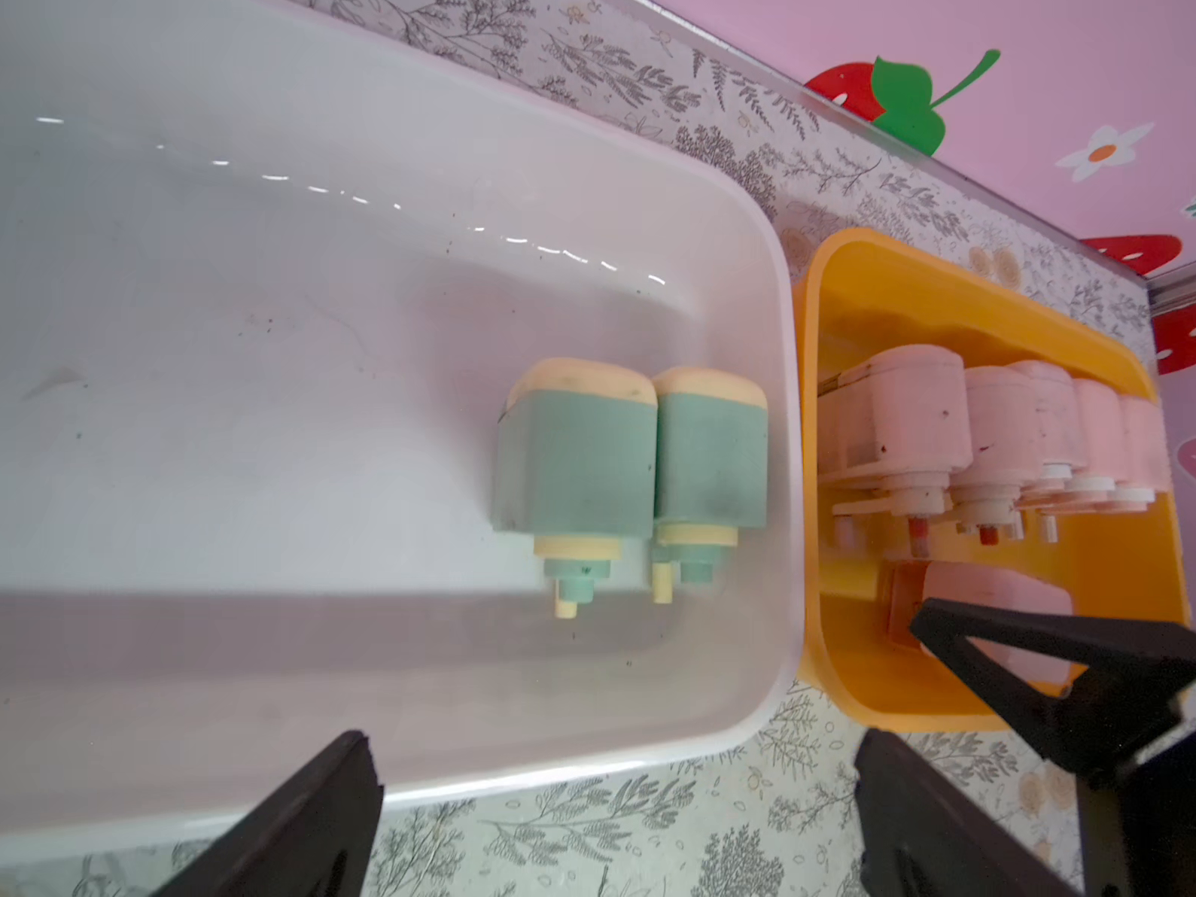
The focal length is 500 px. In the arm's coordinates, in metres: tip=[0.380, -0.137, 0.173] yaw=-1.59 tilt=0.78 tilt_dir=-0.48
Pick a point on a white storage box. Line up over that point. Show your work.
White storage box: at (771, 253)
Going straight down, the gripper lands at: (490, 645)
Gap right in the picture ~ 0.120 m
Gap up in the picture ~ 0.179 m
Picture right, in the arm's axes = (cos(yaw), sin(yaw)) = (cos(-1.59), sin(-1.59)) = (-0.019, -1.000)
Picture up, in the arm's axes = (-sin(yaw), cos(yaw)) = (1.000, -0.019)
Move = gap right * picture right + gap up * picture up = 0.120 * (-0.019, -1.000) + 0.179 * (1.000, -0.019) = (0.177, -0.123) m
Goal = tip + move = (0.380, -0.137) + (0.177, -0.123) = (0.557, -0.260) m
Distance to move = sqrt(0.177**2 + (-0.123)**2) = 0.216 m
Already lined up (within 0.02 m)? 0.216 >= 0.02, so no
